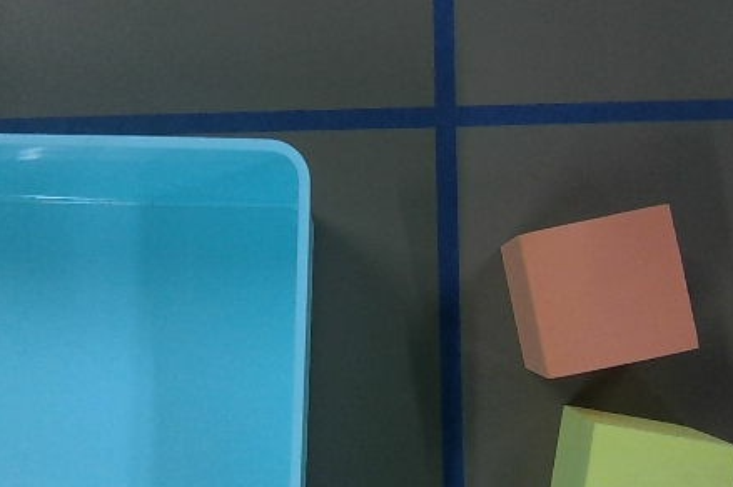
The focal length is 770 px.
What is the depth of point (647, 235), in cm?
32.0
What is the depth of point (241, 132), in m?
0.39
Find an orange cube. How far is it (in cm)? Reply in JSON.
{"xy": [595, 286], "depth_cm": 32.1}
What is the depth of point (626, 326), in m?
0.32
